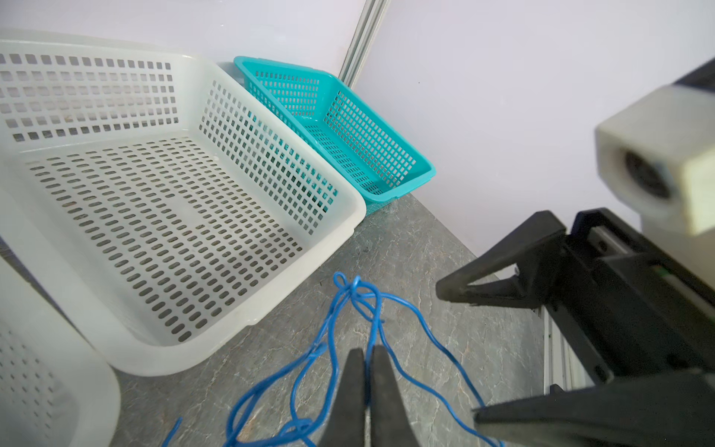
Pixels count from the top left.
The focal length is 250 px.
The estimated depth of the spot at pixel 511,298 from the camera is 0.166 m.
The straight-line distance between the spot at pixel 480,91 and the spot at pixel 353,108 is 0.280 m.
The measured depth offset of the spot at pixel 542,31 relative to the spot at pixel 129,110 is 0.135 m.
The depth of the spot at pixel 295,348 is 0.276 m.
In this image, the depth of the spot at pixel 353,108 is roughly 0.585 m.
